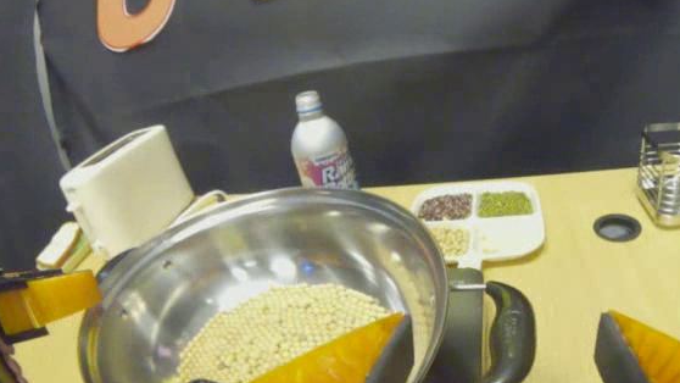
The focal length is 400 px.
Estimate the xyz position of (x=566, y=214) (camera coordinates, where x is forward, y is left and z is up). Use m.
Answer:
(0.395, -0.256, -0.033)

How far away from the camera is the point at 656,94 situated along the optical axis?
0.461 metres

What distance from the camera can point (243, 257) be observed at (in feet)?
1.093

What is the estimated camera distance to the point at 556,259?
13.23 inches

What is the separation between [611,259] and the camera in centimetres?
30.6

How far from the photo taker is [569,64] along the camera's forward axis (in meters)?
0.502

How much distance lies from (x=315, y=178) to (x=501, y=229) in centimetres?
21.3

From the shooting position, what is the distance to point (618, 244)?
0.318 metres

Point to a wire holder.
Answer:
[676,176]

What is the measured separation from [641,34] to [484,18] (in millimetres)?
260

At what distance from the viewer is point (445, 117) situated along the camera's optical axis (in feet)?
2.044

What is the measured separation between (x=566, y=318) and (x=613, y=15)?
0.520 m

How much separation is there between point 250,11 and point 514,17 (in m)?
0.478

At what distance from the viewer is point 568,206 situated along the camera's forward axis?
40.6cm

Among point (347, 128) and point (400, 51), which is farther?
point (347, 128)

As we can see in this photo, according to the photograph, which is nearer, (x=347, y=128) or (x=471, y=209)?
(x=471, y=209)

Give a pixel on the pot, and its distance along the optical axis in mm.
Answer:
(258, 271), 327 mm

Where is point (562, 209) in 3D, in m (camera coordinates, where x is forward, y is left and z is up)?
(0.407, -0.259, -0.027)
